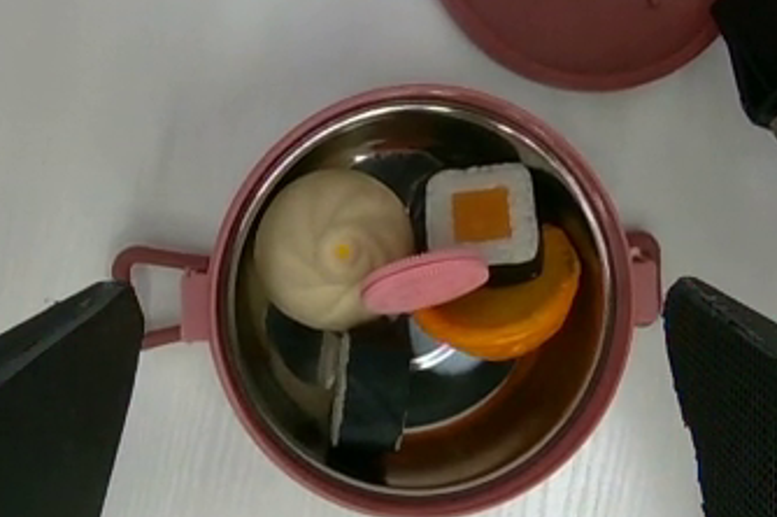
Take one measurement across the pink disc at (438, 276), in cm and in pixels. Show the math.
Physical size: about 4.2 cm
Opposite edges: (363, 298), (484, 264)
Apparent size = sqrt((484 - 363)^2 + (298 - 264)^2) = 126 px
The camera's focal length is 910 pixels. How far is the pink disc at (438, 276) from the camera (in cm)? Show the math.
Depth = focal length * physical size / apparent size = 910 * 4.2 / 126 = 30.3 cm
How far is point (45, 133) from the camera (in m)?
0.348
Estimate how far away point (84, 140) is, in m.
0.350
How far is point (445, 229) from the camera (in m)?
0.332
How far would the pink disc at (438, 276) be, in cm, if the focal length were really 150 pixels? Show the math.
Depth = focal length * physical size / apparent size = 150 * 4.2 / 126 = 5.0 cm
